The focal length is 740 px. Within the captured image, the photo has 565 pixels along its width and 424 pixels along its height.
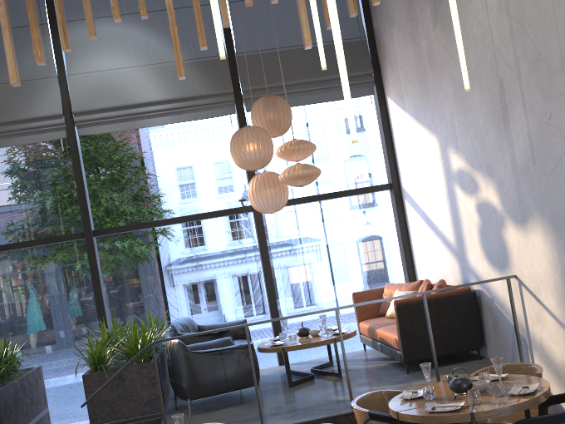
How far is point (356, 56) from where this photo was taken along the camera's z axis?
950 centimetres

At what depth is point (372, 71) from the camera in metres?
9.46

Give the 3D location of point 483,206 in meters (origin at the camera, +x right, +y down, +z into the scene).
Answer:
(1.86, -0.05, 6.75)

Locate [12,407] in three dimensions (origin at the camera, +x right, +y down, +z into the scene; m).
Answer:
(-2.69, 1.96, 7.40)

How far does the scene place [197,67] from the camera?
930 centimetres

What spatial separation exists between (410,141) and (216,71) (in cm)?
258

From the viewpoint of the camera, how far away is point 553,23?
16.5 ft

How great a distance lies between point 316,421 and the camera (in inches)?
234

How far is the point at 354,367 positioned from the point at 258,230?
219 cm

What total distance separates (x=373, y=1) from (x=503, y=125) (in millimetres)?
1692

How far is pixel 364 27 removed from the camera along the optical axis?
378 inches

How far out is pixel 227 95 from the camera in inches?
366

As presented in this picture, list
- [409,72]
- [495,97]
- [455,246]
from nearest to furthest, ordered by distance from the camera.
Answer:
[495,97]
[455,246]
[409,72]

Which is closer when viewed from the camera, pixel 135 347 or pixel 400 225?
pixel 135 347

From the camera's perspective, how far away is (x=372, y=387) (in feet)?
22.2

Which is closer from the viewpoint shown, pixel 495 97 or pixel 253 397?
pixel 495 97

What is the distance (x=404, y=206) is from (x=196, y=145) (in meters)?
17.8

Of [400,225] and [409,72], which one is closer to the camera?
[409,72]

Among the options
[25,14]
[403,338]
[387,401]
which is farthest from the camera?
[25,14]

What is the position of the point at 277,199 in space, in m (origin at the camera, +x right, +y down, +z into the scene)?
(-0.05, -0.13, 8.19)

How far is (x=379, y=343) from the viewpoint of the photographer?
8.07 m

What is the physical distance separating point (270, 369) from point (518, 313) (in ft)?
11.7

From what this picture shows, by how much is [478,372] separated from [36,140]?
6000mm
